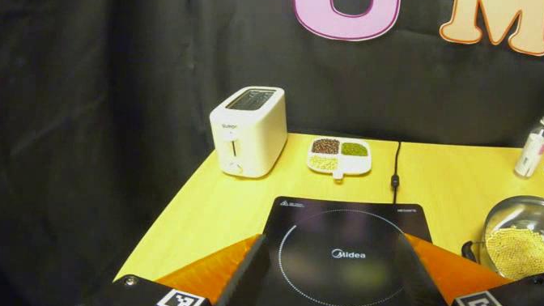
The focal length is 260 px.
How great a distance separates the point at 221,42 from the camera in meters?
0.66

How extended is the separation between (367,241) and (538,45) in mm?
685

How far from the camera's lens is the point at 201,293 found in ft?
0.30

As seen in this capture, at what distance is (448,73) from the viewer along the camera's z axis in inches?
19.55

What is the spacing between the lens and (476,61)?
17.52 inches

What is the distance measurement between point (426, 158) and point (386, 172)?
0.447 feet

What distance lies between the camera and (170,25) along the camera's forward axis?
608 mm

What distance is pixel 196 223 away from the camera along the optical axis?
456mm

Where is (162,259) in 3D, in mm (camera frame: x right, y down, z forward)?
(-196, 203, 377)

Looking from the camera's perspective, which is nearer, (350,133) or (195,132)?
(350,133)

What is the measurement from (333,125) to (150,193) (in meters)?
0.61

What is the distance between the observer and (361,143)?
2.121 feet

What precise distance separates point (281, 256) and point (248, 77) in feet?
1.79

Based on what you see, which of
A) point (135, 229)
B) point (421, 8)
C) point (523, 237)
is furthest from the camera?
point (135, 229)

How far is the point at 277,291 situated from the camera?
0.29m

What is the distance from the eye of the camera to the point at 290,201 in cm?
43.7

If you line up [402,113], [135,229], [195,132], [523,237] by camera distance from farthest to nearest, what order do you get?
[195,132]
[135,229]
[402,113]
[523,237]

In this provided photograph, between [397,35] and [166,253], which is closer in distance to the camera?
[166,253]

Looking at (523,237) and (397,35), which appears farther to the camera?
(397,35)

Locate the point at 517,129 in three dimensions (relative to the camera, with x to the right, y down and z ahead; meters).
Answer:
(0.706, -0.060, 0.499)

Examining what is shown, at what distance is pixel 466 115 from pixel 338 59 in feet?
1.29

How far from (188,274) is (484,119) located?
76.4 cm

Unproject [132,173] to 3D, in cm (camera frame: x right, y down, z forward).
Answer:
(-40.7, 7.5, 66.7)
